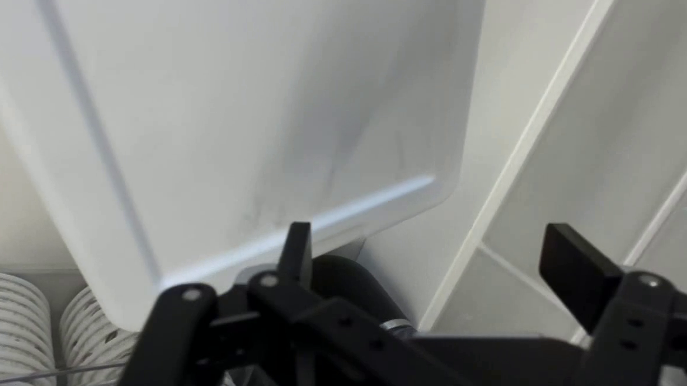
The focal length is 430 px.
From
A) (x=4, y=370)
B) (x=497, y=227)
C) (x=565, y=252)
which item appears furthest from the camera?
(x=497, y=227)

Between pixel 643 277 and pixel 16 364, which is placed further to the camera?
pixel 16 364

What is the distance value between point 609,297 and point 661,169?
0.216 meters

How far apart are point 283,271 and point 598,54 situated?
12.14 inches

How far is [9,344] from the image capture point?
0.743 ft

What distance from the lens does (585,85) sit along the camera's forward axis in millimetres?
322

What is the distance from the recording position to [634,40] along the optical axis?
0.300 meters

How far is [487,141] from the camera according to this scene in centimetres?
35.9

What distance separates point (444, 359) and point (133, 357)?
0.063 m

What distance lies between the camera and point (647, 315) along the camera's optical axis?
0.308 ft

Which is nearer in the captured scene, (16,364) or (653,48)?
(16,364)

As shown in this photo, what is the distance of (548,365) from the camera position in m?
0.087

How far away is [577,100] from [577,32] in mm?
49

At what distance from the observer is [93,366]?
242 millimetres

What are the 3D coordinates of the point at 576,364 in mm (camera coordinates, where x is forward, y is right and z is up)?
(83, 44, -33)

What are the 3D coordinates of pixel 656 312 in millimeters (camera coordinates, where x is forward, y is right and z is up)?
(96, 69, -26)

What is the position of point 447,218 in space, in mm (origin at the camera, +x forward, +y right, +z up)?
(385, 92, -23)

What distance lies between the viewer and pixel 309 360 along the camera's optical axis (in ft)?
0.314

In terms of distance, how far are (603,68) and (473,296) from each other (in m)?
0.204

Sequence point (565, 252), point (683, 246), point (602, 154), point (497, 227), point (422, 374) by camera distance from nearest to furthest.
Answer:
point (422, 374) < point (565, 252) < point (683, 246) < point (602, 154) < point (497, 227)

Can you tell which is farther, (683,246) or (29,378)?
(683,246)

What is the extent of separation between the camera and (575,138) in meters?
0.325

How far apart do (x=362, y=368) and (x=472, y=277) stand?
31.4 centimetres
